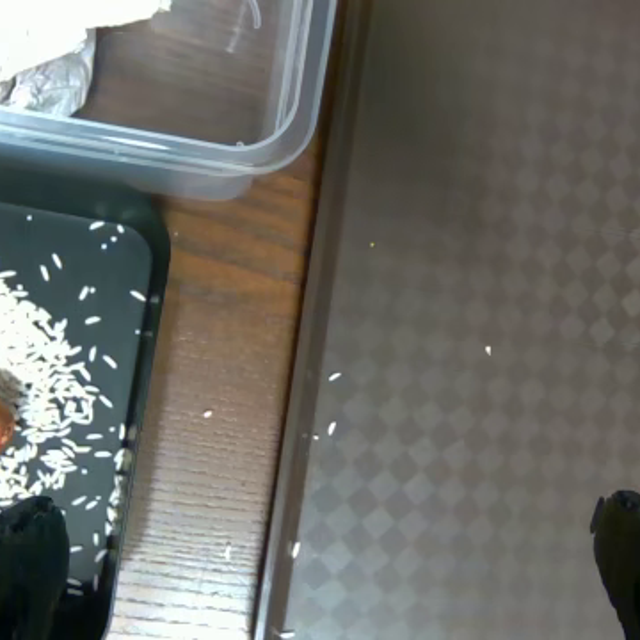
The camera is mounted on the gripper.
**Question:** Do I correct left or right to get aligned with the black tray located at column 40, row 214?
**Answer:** left

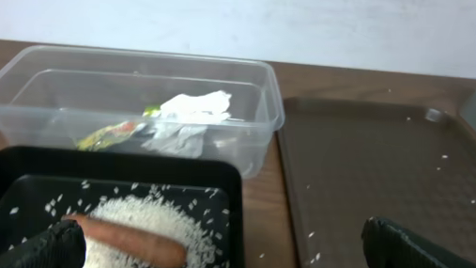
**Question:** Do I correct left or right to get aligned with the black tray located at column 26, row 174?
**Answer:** left

